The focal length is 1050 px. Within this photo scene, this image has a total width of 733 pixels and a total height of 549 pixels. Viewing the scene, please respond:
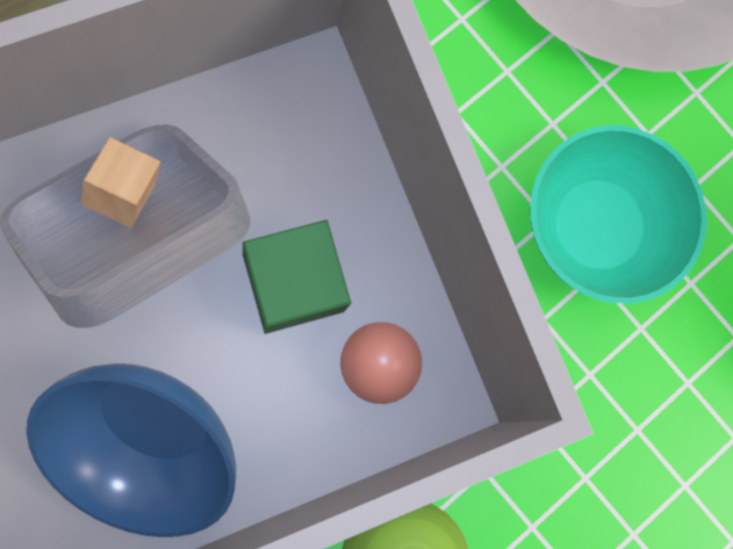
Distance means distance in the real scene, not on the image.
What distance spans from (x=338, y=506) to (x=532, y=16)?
293 mm

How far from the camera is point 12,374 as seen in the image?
1.792ft

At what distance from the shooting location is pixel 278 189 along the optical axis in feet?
1.891

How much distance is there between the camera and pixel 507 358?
50.7 centimetres

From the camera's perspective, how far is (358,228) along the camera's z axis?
22.77 inches

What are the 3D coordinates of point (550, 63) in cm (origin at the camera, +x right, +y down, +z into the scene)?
(10.6, -12.2, 60.8)

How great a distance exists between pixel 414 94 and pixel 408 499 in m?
0.186

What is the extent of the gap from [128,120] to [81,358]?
0.431ft

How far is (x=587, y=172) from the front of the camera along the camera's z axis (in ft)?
1.944

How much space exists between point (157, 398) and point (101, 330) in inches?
2.39

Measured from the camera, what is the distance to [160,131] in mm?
553

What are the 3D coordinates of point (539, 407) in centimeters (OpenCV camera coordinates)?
(8.0, 6.1, 48.4)

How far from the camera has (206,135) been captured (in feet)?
1.891

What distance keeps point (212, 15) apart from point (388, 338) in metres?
0.181

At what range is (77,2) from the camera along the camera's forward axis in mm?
459

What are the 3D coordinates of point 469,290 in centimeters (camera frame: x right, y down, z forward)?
(5.2, 0.8, 52.7)

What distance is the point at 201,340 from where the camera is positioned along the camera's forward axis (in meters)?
0.560

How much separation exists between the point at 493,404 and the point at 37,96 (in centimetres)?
28.5
